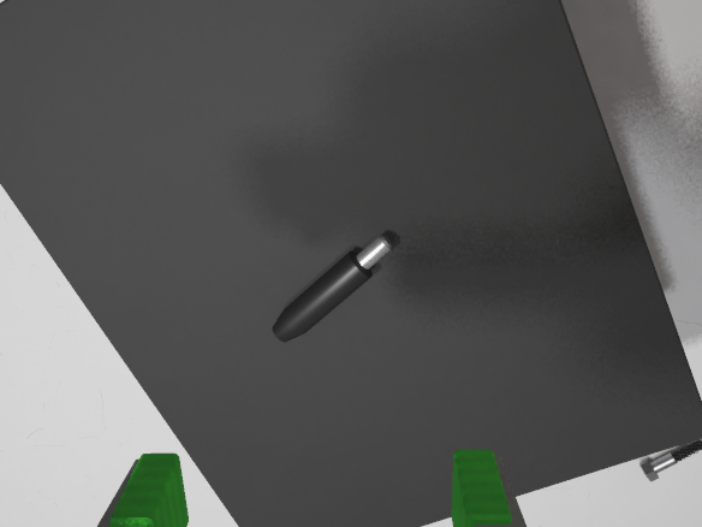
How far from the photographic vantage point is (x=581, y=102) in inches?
7.19

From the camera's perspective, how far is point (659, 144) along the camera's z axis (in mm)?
281

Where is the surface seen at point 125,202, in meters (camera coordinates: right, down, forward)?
(-0.069, -0.018, 0.203)

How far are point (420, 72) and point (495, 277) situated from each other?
0.215ft

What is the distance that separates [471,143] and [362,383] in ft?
0.284

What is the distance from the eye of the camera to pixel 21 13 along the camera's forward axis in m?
0.184

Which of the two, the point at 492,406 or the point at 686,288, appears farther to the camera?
the point at 686,288

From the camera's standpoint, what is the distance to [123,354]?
0.225 m

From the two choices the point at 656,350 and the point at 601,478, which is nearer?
the point at 656,350

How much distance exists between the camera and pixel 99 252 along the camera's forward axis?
0.211 m

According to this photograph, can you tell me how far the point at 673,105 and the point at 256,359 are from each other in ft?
0.647

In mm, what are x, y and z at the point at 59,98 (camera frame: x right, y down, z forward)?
(-84, -48, 192)

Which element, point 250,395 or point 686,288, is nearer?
point 250,395

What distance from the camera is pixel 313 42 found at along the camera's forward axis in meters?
0.181

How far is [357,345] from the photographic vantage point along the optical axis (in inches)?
8.55

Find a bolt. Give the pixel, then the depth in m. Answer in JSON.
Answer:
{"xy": [670, 460], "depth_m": 0.334}

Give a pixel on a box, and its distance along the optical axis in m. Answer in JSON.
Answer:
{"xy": [297, 166], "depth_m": 0.195}

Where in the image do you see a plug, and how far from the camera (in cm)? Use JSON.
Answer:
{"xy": [329, 290], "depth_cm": 19.9}

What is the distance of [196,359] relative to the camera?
0.224 meters

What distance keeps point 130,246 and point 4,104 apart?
0.177 ft
